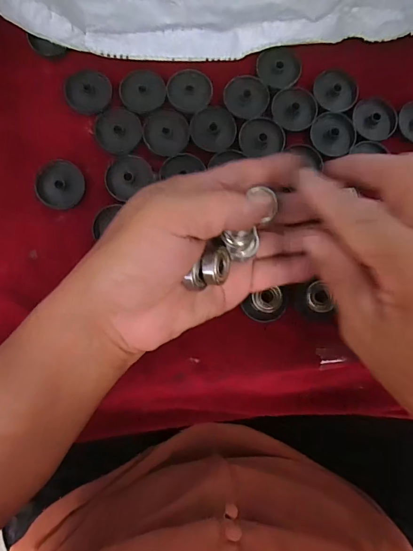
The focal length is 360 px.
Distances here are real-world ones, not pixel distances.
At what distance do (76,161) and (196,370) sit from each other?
16.8cm

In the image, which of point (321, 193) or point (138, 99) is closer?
point (321, 193)

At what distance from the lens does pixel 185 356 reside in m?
0.240

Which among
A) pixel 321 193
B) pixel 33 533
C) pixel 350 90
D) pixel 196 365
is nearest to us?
pixel 321 193

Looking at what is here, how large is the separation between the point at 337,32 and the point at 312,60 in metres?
0.030

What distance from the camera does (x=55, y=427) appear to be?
0.197m

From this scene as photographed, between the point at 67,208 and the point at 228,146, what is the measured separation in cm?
12.2

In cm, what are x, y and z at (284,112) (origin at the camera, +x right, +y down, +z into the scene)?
(5.7, -11.8, 26.4)

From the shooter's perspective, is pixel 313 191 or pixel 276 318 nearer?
pixel 313 191

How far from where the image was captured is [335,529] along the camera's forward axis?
0.274 m

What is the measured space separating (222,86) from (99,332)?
19.8 cm

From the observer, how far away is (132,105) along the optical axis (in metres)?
0.261

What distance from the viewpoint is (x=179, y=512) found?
27.3cm

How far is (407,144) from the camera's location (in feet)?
0.885

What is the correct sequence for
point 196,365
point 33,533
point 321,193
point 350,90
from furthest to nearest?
point 33,533 → point 350,90 → point 196,365 → point 321,193

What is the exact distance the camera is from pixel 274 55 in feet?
0.885

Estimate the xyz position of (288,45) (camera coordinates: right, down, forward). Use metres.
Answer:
(0.061, -0.171, 0.271)

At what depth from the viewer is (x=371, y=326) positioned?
16.9 cm

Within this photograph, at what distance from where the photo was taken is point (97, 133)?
0.850 ft

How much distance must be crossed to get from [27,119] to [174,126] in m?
0.105

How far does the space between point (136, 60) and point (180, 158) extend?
0.080 m

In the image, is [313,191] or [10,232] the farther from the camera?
[10,232]

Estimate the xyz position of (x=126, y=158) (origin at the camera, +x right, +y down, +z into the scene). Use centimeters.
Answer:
(-5.6, -8.2, 25.6)
